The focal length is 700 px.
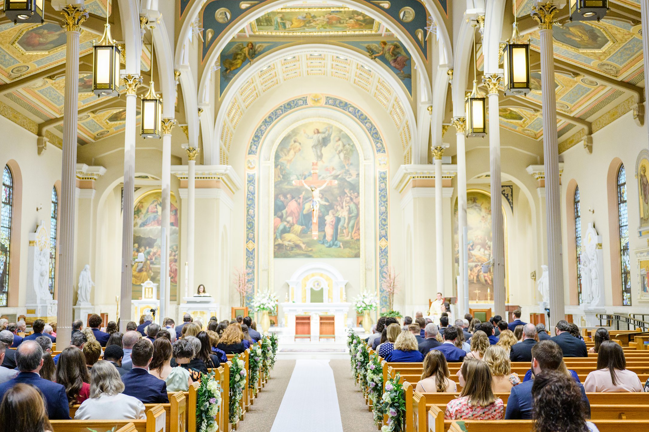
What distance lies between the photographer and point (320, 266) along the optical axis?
91.1 feet

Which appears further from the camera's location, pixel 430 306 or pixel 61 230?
pixel 430 306

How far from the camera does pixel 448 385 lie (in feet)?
20.1

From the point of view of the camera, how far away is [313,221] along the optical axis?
28844mm

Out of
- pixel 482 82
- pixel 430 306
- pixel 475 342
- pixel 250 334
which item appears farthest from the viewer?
pixel 430 306

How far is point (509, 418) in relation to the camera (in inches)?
181

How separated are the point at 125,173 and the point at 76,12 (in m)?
3.95

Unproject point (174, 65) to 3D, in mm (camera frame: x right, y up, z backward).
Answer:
(-4077, 4081, -18781)

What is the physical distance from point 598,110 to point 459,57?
5.81 metres

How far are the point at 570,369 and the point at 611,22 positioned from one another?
11.8m

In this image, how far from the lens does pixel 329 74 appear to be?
28.8 metres

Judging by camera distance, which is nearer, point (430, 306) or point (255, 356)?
point (255, 356)

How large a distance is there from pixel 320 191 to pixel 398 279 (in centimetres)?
490

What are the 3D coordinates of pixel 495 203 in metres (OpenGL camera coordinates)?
(3.37, 0.25, -13.74)

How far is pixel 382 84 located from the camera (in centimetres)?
2694

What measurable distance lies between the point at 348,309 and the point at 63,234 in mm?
17729

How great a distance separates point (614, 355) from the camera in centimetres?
584

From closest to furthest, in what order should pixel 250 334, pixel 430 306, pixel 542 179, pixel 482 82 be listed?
pixel 250 334 < pixel 482 82 < pixel 430 306 < pixel 542 179

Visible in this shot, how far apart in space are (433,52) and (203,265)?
10.8 metres

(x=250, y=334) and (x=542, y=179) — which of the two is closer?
(x=250, y=334)

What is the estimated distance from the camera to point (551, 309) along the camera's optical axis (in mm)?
10772

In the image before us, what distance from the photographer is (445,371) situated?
6143 mm

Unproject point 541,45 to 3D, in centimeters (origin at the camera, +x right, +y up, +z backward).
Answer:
(351, 275, -1123)
